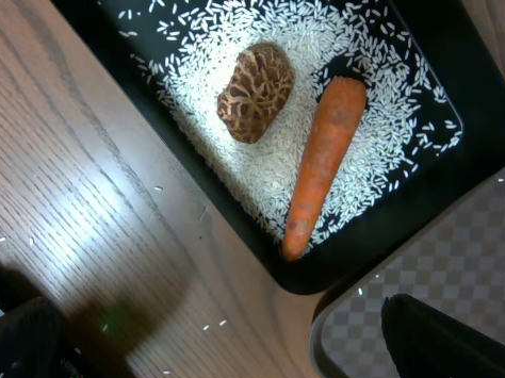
Which one is more in the foreground, the black tray near <342, 259> or the carrot near <342, 101>?
Answer: It looks like the carrot is nearer.
How much jaw opening does the carrot near <342, 101> require?
Answer: Somewhere near 24 mm.
